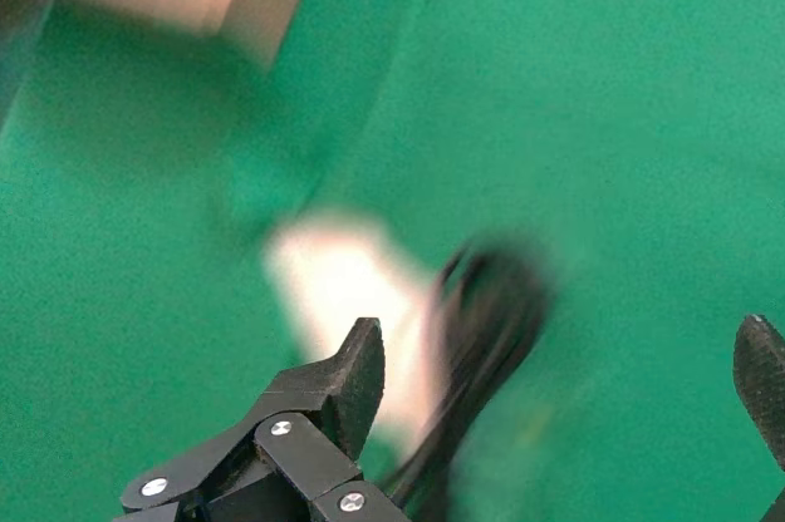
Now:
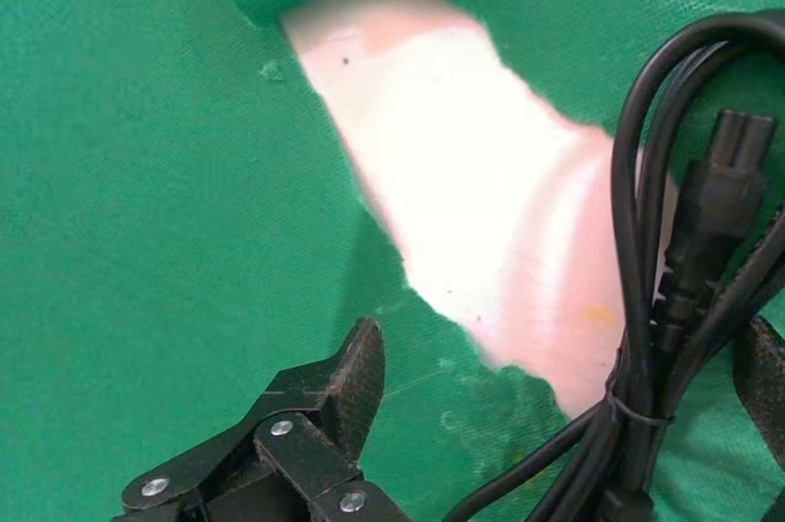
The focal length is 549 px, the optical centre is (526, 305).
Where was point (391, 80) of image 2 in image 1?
[306, 290]
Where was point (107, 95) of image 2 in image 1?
[125, 293]
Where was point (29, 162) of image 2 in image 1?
[52, 333]
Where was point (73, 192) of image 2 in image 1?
[80, 352]
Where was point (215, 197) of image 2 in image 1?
[185, 353]
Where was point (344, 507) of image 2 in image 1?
on the gripper
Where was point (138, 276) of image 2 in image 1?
[114, 407]
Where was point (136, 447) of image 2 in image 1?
out of view
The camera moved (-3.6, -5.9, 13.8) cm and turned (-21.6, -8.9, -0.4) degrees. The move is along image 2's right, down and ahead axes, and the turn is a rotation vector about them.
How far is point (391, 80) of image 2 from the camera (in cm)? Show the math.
Match in image 1: (306, 290)
Lens distortion: small
With the camera's turn undone = (306, 290) rotated by (21.6, 8.9, 0.4) degrees = (388, 75)
Parallax in y = 75 − 80 = -5 px, too small to triangulate
Depth ≈ 17.1 cm
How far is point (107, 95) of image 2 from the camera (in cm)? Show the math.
Match in image 1: (125, 293)
Lens distortion: small
With the camera's turn undone = (125, 293) rotated by (21.6, 8.9, 0.4) degrees = (219, 83)
Parallax in x = 219 − 107 = 112 px
Pixels from centre = 219 − 526 = -307 px
Depth = (focal length × move right − pixels from centre × move ahead) / parallax = (549 × (-3.6) − (-307) × 13.8) / 112 = (-1976.4 − (-4236.6)) / 112 = 2260.2 / 112 = 20.2 cm
